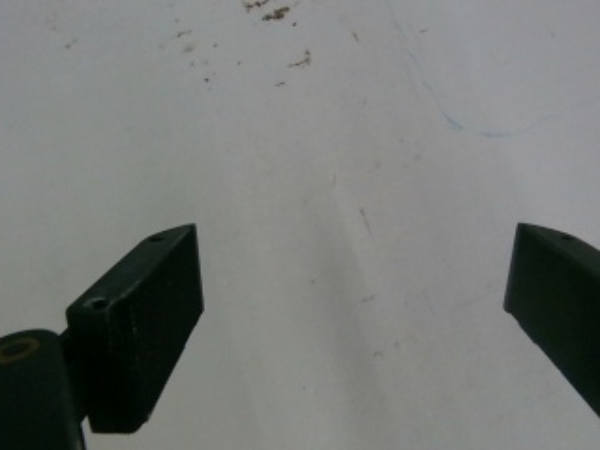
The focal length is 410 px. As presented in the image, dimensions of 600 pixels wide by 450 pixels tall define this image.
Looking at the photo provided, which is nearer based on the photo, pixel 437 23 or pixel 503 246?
pixel 503 246

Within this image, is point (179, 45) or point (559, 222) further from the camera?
point (179, 45)

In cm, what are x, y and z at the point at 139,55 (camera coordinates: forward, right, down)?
(23.3, -9.0, -9.6)

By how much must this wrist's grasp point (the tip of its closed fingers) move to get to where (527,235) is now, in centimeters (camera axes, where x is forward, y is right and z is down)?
(-2.1, 3.9, -0.4)

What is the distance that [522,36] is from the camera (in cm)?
22.6

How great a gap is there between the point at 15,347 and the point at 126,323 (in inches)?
0.65

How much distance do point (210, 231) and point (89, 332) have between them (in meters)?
0.150

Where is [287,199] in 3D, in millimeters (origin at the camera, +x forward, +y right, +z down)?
(216, -6, -13)

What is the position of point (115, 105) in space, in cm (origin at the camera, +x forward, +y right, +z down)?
(22.9, -10.2, -6.6)

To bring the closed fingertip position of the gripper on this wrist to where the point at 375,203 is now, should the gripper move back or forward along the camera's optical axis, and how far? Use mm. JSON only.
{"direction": "forward", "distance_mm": 101}

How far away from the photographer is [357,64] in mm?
227

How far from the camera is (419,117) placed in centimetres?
22.0

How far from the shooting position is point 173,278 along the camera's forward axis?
85mm

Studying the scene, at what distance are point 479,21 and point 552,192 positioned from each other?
106mm

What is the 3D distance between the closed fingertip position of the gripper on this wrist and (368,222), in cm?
10.3

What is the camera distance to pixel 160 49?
233mm

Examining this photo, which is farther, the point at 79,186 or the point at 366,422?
the point at 79,186

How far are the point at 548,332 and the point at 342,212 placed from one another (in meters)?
0.135

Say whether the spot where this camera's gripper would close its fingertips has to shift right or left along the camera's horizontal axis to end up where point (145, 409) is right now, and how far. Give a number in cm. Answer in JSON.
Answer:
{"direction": "left", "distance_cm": 4.0}

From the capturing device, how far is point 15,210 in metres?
0.221

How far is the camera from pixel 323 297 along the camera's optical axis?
207mm

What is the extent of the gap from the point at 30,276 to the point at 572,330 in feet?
0.776

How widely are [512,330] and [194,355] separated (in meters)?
0.160

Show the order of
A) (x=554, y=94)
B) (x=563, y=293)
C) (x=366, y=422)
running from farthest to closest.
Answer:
(x=554, y=94)
(x=366, y=422)
(x=563, y=293)

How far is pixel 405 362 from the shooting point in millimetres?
200

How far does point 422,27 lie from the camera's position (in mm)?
229

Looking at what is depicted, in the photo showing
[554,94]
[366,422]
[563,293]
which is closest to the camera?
[563,293]
